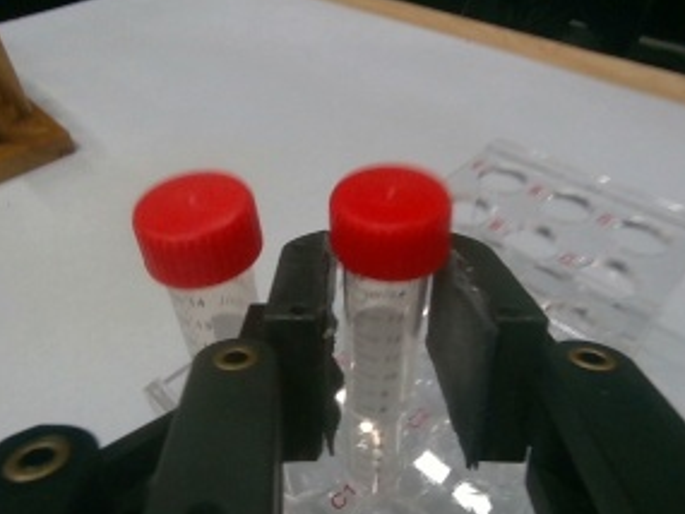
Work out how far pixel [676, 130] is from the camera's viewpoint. 0.343 meters.
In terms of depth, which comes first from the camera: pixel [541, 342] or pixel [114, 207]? Pixel [541, 342].
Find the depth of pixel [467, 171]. 0.194 meters.
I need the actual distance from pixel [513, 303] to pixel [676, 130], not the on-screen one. 0.344 meters.
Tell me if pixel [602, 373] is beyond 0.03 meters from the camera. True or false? True.
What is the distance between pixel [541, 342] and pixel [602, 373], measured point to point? 0.008 meters.
